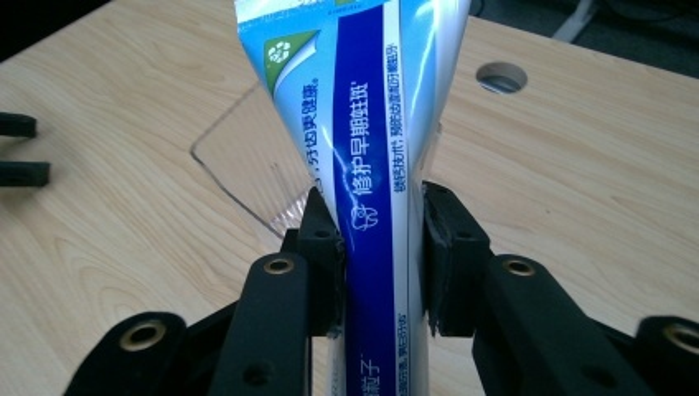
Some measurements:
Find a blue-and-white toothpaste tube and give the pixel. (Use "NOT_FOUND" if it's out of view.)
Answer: (363, 157)
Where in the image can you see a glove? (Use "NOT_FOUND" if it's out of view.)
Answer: NOT_FOUND
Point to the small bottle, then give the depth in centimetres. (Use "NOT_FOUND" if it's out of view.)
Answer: NOT_FOUND
